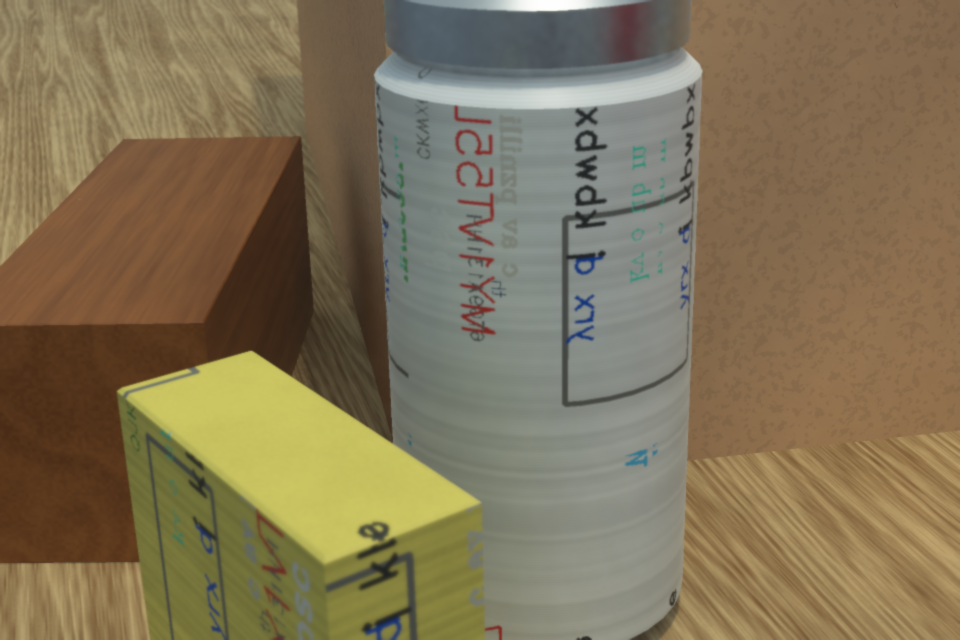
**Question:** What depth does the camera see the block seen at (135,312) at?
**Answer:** 34.2 cm

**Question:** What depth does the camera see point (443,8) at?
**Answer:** 26.5 cm

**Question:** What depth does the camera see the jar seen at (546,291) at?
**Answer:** 27.8 cm

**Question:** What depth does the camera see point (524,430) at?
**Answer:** 29.0 cm

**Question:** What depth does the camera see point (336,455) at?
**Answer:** 23.1 cm

